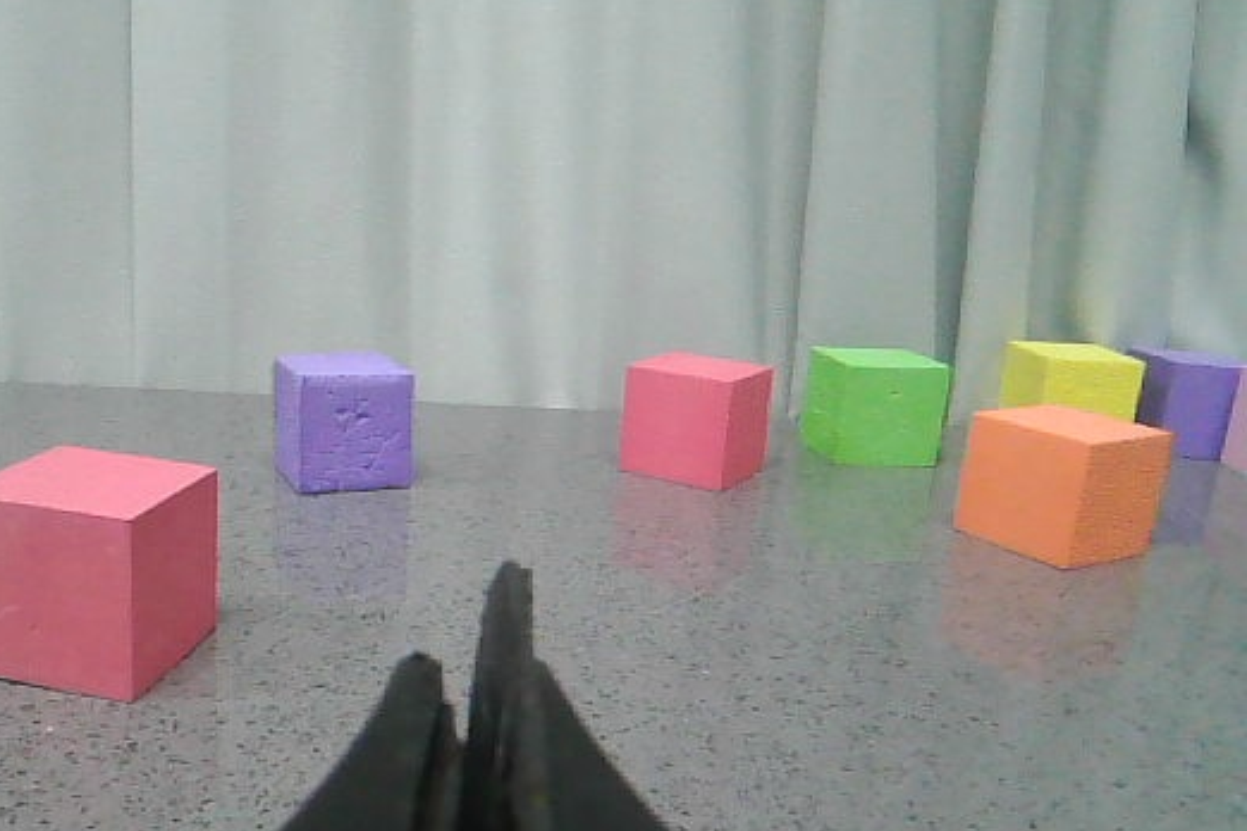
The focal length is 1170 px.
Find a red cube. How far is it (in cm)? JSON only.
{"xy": [87, 550], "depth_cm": 35.2}
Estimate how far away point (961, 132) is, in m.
0.755
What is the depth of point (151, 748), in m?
0.339
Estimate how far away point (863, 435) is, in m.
0.682
